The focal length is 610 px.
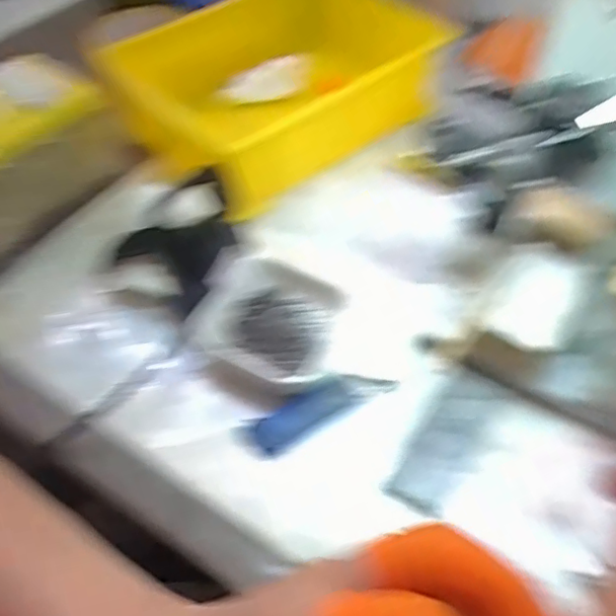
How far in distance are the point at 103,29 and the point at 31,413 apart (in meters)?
0.471

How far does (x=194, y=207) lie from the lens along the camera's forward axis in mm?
397

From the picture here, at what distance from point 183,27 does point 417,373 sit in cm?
37.3

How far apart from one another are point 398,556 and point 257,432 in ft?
0.692

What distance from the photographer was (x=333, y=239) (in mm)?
461

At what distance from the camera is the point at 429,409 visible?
1.221 ft

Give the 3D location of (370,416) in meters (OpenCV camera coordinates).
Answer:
(0.038, 0.066, 0.371)

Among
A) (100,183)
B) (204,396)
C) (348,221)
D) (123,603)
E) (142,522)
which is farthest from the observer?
(100,183)

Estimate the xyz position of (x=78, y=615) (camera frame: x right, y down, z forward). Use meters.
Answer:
(-0.076, 0.102, 0.202)

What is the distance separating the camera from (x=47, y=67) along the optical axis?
1.544ft

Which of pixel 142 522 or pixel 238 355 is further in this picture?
pixel 238 355

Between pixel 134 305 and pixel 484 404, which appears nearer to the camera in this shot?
pixel 484 404

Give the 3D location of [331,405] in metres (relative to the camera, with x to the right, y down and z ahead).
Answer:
(0.015, 0.061, 0.376)

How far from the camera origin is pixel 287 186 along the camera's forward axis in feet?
1.664

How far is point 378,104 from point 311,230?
0.409 feet

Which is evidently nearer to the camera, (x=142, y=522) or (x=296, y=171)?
(x=142, y=522)

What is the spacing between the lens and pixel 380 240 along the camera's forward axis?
452mm

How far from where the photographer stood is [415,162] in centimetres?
33.9

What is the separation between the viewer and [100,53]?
497 millimetres

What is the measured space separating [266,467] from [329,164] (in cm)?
28.6

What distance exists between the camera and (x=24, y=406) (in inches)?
14.54

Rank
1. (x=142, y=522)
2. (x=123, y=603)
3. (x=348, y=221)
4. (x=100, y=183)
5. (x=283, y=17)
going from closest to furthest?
(x=123, y=603)
(x=142, y=522)
(x=348, y=221)
(x=100, y=183)
(x=283, y=17)

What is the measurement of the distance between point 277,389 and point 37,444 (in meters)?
0.146
